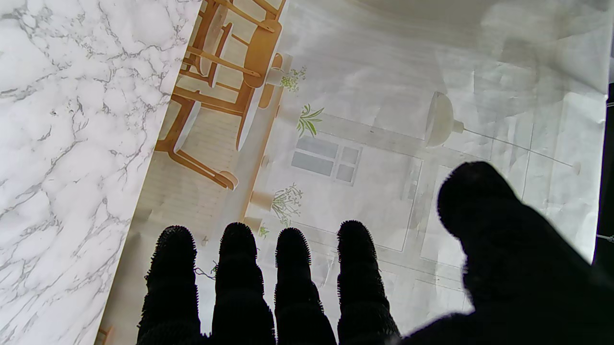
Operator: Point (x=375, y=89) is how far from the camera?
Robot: Approximately 64.7cm
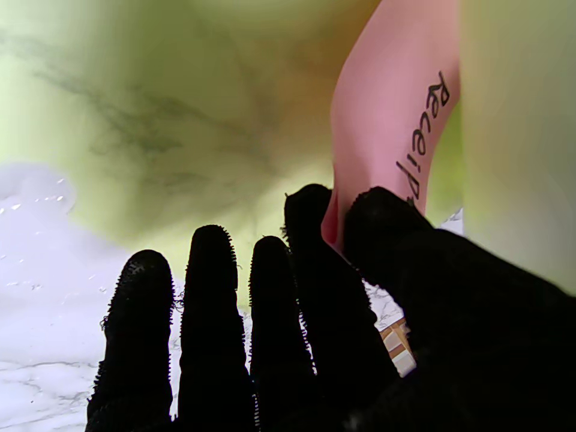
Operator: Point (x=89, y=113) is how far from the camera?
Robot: Approximately 11.1cm
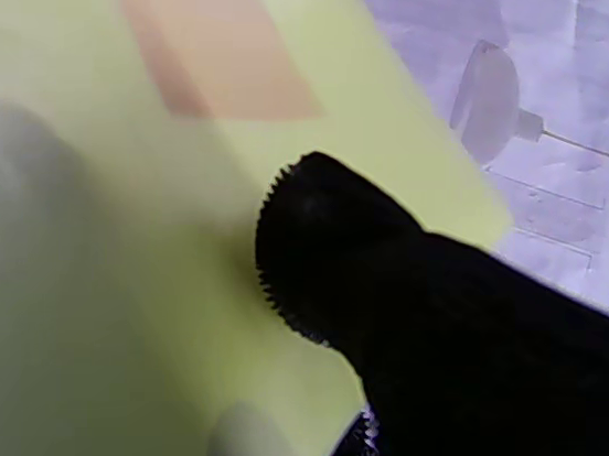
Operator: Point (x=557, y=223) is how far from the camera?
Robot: Approximately 67.4cm
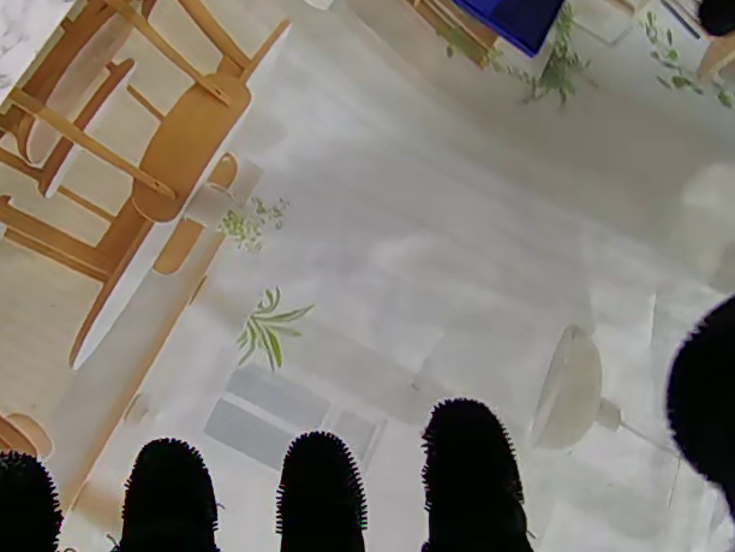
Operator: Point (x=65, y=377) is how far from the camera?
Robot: Approximately 53.9cm
